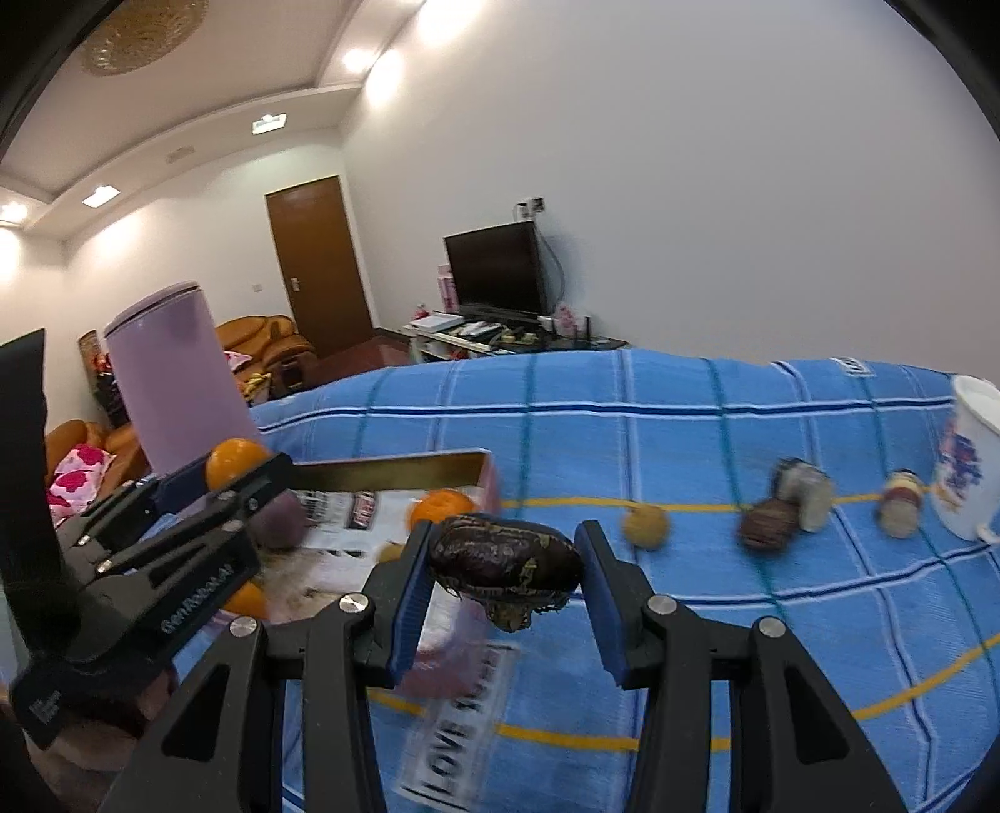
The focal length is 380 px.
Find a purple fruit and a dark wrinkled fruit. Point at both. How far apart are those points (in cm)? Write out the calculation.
Purple fruit: at (283, 524), depth ~ 23.8 cm
Dark wrinkled fruit: at (505, 561), depth ~ 9.5 cm
Gap in the image plane ~ 16.4 cm
Depth gap = 23.8 - 9.5 = 14.3 cm
Distance = sqrt(gap in the image plane**2 + depth gap**2) = sqrt(16.4**2 + 14.3**2) = 21.8 cm
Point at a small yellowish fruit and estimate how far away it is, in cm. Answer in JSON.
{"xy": [647, 525], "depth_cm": 20.6}
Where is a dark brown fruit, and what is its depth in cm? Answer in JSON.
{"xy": [767, 531], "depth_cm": 17.4}
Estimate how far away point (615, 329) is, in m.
1.533
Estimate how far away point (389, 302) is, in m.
3.621
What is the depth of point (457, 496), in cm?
23.0
